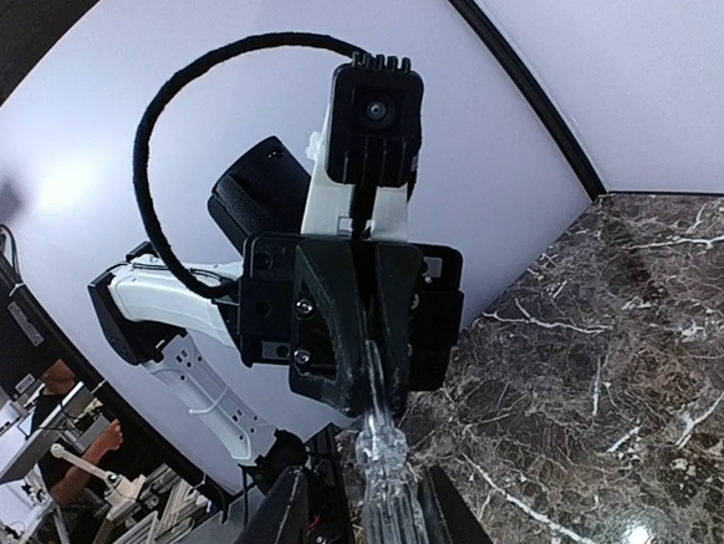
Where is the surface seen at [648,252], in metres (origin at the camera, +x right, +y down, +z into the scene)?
(0.414, -0.028, 0.522)

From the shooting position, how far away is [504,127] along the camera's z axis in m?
0.76

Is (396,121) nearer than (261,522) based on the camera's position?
No

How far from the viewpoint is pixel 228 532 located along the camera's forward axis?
0.68 m

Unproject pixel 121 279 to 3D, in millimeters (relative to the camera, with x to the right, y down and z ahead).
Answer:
(-248, 8, 393)

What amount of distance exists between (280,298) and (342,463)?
55.1 centimetres

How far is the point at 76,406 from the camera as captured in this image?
780 millimetres

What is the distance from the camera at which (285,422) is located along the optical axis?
2.589 ft

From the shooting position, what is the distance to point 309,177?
0.26m

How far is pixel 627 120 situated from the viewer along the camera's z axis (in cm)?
59.1

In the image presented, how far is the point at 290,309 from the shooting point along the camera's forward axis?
190mm

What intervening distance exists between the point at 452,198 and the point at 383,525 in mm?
736

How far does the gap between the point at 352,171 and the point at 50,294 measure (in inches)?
30.92

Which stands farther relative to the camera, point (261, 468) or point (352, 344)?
point (261, 468)

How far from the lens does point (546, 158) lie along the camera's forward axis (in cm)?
78.6

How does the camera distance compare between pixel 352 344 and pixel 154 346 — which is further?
pixel 154 346

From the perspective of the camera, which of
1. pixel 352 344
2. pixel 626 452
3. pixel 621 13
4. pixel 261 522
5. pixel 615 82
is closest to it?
pixel 261 522

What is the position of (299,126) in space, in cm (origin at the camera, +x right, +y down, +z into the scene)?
(-10.9, -25.2, 70.5)

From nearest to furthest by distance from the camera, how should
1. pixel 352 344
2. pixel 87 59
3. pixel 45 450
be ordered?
pixel 352 344
pixel 87 59
pixel 45 450

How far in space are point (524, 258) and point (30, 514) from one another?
387.1 centimetres

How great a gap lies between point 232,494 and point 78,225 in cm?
61.6

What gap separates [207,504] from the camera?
80.7 centimetres

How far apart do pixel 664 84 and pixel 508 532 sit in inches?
24.08
